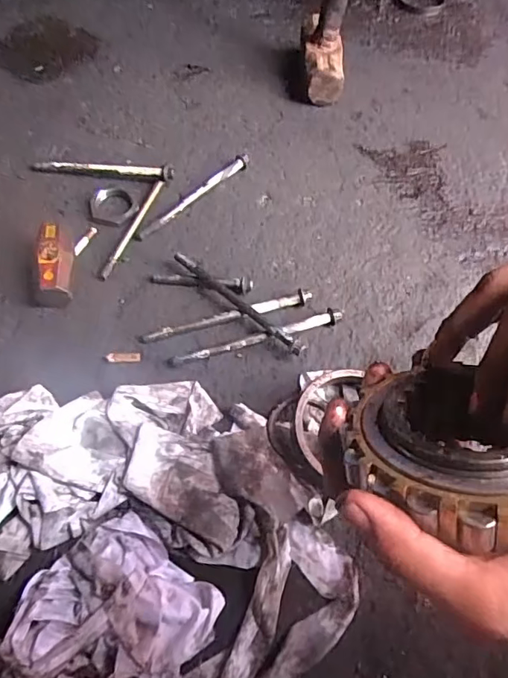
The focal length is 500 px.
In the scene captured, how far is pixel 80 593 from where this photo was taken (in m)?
0.408

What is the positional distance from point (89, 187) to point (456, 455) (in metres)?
0.594

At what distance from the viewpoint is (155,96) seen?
752 millimetres

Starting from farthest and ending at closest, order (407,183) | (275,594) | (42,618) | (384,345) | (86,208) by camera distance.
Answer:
(407,183)
(86,208)
(384,345)
(275,594)
(42,618)

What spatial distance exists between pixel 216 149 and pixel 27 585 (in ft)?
1.919

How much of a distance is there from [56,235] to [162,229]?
0.418ft

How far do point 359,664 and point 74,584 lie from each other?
249mm

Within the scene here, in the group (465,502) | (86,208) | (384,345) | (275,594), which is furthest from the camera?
(86,208)

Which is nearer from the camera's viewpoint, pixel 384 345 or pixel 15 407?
pixel 15 407

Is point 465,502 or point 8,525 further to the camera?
point 8,525

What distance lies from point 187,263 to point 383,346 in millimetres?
250

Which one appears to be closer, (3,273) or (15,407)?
(15,407)

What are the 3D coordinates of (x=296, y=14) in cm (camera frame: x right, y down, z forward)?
(7.6, -57.9, 88.5)

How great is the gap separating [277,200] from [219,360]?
260 mm

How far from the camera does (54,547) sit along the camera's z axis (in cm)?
44.6

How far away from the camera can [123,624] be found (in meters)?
0.376

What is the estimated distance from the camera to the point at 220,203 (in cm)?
66.6

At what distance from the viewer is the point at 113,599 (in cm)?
38.9

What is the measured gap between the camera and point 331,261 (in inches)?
24.84

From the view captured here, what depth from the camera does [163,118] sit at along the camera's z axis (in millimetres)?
734

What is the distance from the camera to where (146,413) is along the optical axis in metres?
0.511

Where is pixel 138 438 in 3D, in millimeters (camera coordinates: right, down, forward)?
(-113, 97, 486)

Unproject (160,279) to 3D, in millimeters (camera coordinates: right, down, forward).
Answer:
(-113, -73, 600)
